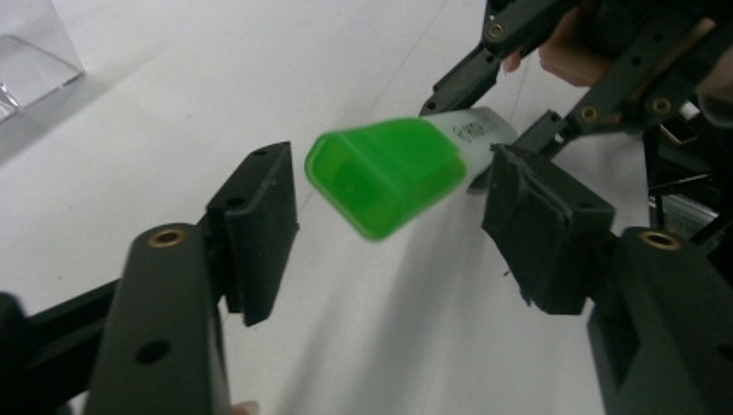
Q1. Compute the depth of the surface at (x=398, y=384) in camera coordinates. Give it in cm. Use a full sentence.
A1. From the viewpoint of this photo, the surface at (x=398, y=384) is 16.1 centimetres away.

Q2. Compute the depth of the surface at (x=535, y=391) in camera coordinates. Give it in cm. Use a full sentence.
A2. From the viewpoint of this photo, the surface at (x=535, y=391) is 17.1 centimetres away.

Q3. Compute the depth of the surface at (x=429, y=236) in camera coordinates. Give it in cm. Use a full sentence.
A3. From the viewpoint of this photo, the surface at (x=429, y=236) is 20.8 centimetres away.

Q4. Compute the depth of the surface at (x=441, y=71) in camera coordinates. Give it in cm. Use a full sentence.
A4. From the viewpoint of this photo, the surface at (x=441, y=71) is 29.9 centimetres away.

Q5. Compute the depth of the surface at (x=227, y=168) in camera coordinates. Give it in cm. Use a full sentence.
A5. From the viewpoint of this photo, the surface at (x=227, y=168) is 20.5 centimetres away.

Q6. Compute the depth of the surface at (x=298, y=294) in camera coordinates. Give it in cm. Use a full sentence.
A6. From the viewpoint of this photo, the surface at (x=298, y=294) is 17.4 centimetres away.

